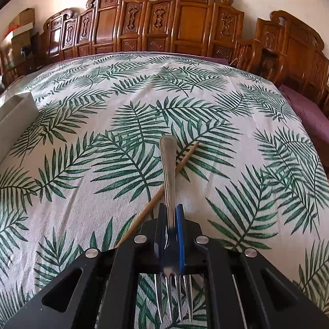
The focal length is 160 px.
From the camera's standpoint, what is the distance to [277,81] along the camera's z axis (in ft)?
1.44

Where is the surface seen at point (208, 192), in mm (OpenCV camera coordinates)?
(41, 26, 140)

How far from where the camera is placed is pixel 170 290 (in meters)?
0.08

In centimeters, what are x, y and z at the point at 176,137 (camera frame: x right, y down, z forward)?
(1.4, -3.1, 18.3)

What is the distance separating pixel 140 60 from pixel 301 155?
479mm

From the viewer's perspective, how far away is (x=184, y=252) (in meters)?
0.07

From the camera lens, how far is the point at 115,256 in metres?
0.06

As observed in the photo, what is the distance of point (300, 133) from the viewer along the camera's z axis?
0.724 ft

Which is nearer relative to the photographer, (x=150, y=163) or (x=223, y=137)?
(x=150, y=163)

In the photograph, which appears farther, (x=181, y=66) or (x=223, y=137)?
(x=181, y=66)

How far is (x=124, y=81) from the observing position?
288mm

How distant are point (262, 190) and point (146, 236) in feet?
0.43

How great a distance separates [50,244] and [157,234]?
107 millimetres

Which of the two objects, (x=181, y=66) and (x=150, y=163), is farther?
(x=181, y=66)

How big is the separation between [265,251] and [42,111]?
406 millimetres

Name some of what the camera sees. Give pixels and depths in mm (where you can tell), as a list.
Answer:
- grey box (1, 131)
- metal fork (168, 162): 153 mm
- single wooden chopstick (157, 196): 136 mm

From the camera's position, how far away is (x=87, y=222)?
0.12m

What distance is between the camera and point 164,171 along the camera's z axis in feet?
0.49
